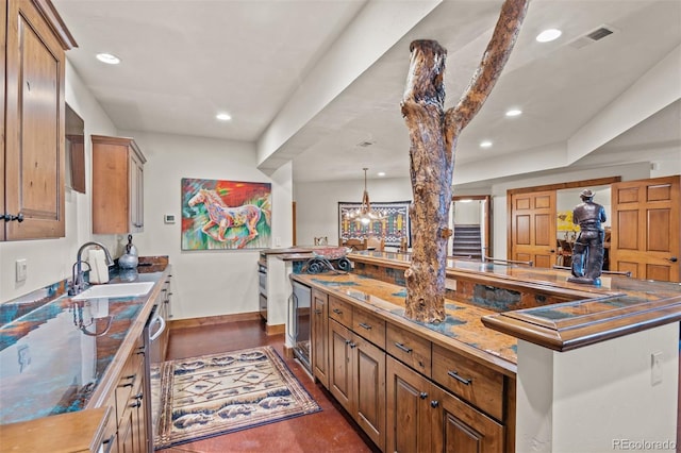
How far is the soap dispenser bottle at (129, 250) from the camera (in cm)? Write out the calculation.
Endpoints: (128, 234), (128, 270)
Physical size: about 38.0 cm
Size in the image = 270 - 234 = 36 px
Focal length: about 340 px
Depth = focal length * physical size / size in the image = 340 * 38.0 / 36 = 358.9 cm
